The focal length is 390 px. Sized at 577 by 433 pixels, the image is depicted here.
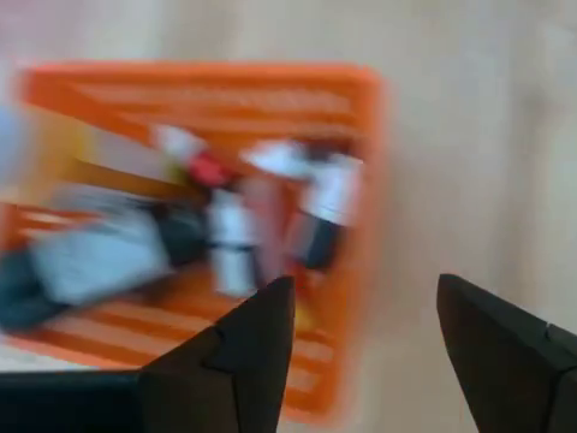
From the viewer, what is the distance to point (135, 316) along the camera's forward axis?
18.0 cm

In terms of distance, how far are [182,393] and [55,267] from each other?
0.412 ft

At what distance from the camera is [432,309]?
15.9cm

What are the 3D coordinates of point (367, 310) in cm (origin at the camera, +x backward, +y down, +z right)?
(-16.9, 4.2, 3.5)

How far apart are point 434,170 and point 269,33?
0.352 ft

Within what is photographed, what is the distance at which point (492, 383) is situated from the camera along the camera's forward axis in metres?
0.07

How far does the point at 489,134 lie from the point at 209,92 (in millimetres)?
115

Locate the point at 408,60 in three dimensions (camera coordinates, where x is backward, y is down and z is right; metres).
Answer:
(-0.172, -0.070, 0.054)

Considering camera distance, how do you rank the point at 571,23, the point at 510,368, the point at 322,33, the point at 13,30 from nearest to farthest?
the point at 510,368 → the point at 571,23 → the point at 322,33 → the point at 13,30

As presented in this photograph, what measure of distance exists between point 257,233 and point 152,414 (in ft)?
0.42

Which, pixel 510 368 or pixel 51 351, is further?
pixel 51 351

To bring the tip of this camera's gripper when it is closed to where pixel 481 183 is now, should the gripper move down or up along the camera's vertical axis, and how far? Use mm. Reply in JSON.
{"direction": "up", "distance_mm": 34}

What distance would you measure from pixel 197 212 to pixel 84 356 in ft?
0.22

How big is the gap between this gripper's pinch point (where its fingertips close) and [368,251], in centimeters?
6.5

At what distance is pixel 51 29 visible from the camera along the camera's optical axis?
250 millimetres

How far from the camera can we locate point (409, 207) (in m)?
0.17

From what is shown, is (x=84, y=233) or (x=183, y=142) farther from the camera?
(x=183, y=142)

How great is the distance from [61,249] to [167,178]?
0.163 feet

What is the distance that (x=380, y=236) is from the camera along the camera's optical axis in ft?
0.56

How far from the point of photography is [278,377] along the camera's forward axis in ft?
0.28

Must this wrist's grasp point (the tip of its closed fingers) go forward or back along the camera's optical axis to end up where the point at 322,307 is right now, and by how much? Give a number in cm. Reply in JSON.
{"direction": "forward", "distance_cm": 5.7}

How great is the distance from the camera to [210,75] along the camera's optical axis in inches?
5.43

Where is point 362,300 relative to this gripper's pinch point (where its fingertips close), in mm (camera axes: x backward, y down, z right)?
(-63, 17, 12)

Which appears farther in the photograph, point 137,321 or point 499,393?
point 137,321

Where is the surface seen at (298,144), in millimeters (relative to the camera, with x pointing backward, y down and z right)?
(-167, -31, 5)

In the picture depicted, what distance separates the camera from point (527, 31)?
0.15 meters

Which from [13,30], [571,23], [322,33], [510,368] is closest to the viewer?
[510,368]
